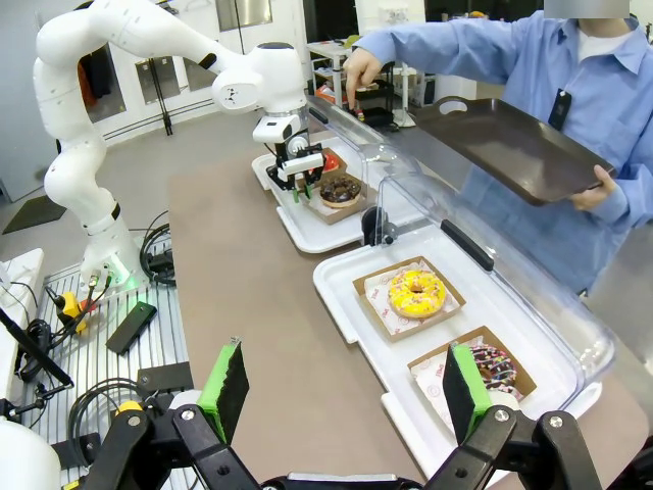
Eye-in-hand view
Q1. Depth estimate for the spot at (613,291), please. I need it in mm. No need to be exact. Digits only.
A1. 1589

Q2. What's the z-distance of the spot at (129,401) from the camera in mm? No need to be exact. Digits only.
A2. 616

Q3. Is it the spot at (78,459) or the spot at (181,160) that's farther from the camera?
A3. spot at (181,160)

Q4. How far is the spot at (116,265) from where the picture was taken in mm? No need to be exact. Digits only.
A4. 869

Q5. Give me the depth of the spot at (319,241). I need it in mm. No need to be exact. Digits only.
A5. 734

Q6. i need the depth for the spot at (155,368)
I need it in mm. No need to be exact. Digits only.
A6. 694

